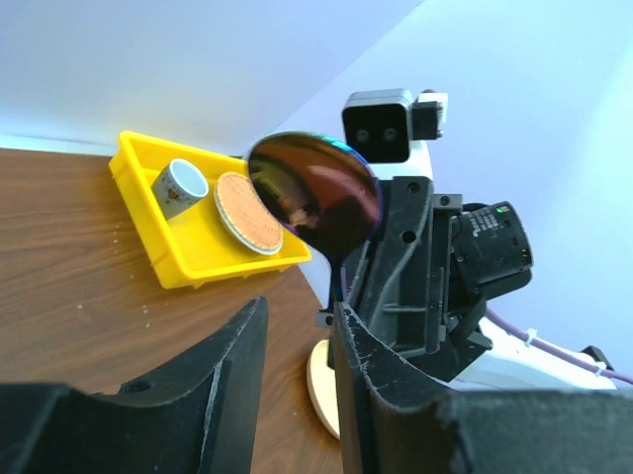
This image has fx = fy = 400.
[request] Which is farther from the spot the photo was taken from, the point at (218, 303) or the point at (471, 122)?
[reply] the point at (471, 122)
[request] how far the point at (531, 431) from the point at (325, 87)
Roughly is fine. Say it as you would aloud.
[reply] thirty-seven inches
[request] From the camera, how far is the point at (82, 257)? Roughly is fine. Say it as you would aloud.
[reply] nineteen inches
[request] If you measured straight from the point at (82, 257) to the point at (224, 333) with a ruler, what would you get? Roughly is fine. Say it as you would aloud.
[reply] eighteen inches
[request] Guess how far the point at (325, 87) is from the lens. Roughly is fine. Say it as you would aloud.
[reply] thirty-six inches
